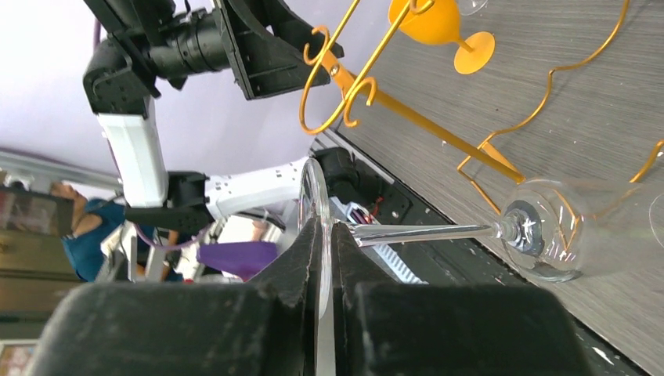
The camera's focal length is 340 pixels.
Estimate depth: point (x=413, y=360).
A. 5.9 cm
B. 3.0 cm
B. 3.0 cm

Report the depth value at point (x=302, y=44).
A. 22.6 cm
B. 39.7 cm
B. 39.7 cm

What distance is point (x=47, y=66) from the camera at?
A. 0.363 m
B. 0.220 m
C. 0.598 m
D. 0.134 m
C. 0.598 m

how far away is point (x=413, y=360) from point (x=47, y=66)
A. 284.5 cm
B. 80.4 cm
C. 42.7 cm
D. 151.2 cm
B. 80.4 cm

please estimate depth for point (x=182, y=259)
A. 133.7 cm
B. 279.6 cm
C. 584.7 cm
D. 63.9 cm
A. 133.7 cm

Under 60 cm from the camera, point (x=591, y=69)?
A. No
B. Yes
B. Yes

